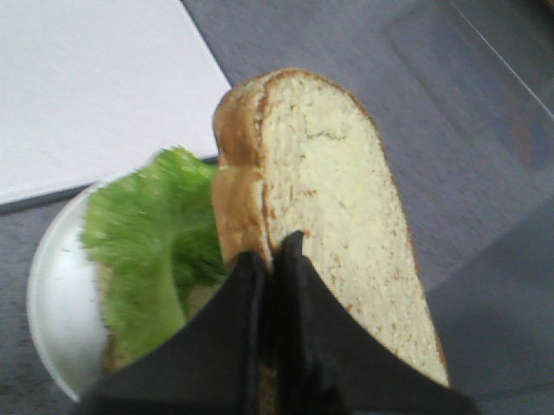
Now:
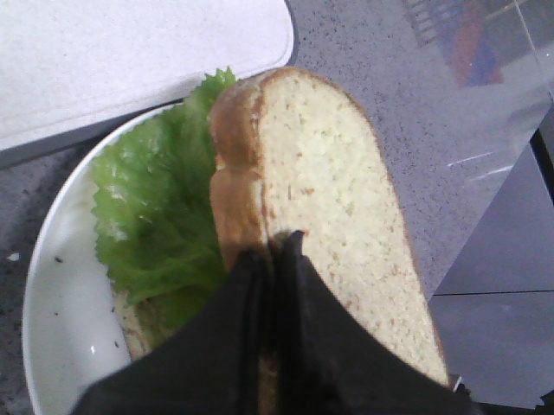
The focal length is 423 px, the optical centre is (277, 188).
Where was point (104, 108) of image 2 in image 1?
[108, 172]
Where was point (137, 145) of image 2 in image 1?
[118, 185]
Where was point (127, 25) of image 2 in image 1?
[128, 131]
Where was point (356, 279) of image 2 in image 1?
moved
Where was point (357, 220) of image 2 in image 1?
moved
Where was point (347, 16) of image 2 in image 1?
hidden
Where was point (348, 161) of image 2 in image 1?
moved
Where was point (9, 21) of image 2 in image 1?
[62, 134]
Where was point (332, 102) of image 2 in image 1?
moved
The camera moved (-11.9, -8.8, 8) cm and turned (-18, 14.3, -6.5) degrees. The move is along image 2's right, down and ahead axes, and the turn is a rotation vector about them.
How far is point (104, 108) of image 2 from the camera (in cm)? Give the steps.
Match in image 1: (108, 172)
Lens distortion: small
Without the rotation = (108, 172) rotated by (18, -14.3, 6.5) degrees = (-40, -13)
Disparity in x = -40 - 104 = -144 px
Pixels from centre = -40 - 277 = -317 px
Depth = (focal length * move right - pixels from centre * move ahead) / disparity = (423 * (-11.9) - (-317) * 8) / (-144) = (-5033.7 - (-2536)) / (-144) = -2497.7 / (-144) = 17.3 cm
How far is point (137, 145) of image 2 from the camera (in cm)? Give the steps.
Match in image 1: (118, 185)
Lens distortion: small
Without the rotation = (118, 185) rotated by (18, -14.3, 6.5) degrees = (-25, 6)
Disparity in x = -25 - 137 = -162 px
Pixels from centre = -25 - 277 = -302 px
Depth = (focal length * move right - pixels from centre * move ahead) / disparity = (423 * (-11.9) - (-302) * 8) / (-162) = (-5033.7 - (-2416)) / (-162) = -2617.7 / (-162) = 16.2 cm
